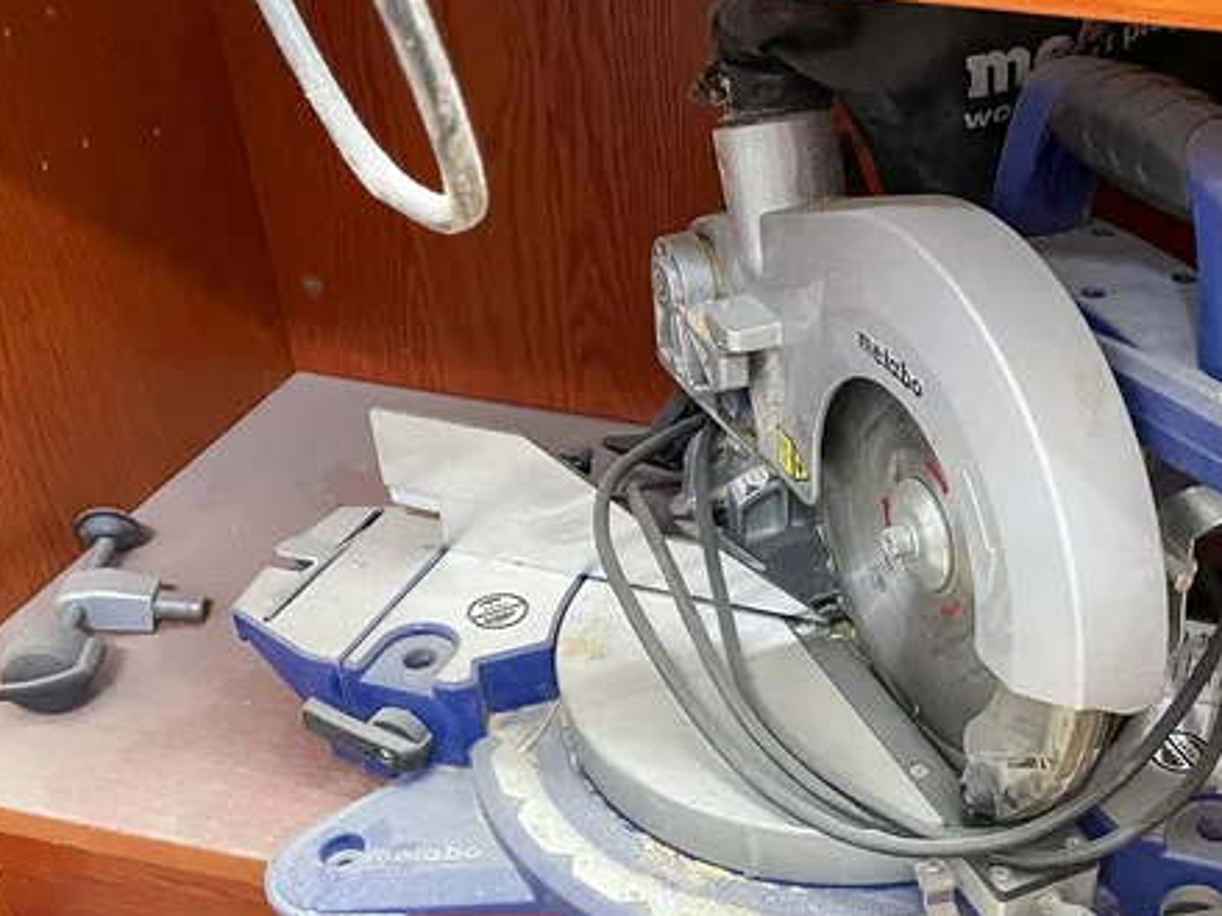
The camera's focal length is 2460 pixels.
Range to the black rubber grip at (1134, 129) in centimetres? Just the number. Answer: 95.8
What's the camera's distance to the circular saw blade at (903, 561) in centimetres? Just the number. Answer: 103.4
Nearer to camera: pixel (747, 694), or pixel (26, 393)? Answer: pixel (747, 694)
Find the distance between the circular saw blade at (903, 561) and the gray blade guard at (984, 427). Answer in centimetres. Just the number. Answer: 13.0
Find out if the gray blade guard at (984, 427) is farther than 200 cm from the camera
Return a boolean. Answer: False
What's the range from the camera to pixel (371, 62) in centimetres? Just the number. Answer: 135.3
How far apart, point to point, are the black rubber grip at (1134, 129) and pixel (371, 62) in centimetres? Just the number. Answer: 55.0
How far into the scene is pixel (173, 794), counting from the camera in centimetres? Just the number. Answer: 115.7
